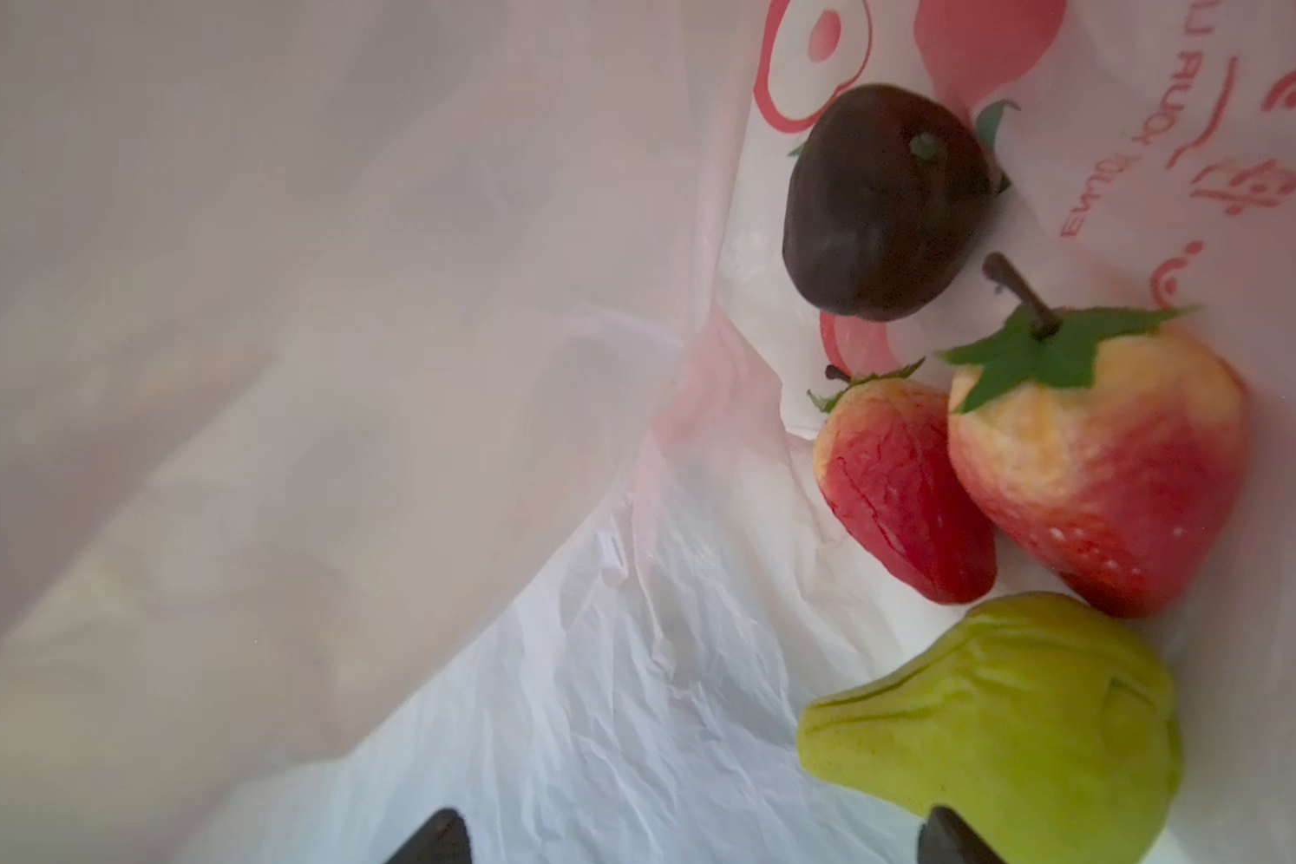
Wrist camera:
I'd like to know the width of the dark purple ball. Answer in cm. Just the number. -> 6.0
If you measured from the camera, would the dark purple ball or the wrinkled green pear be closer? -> wrinkled green pear
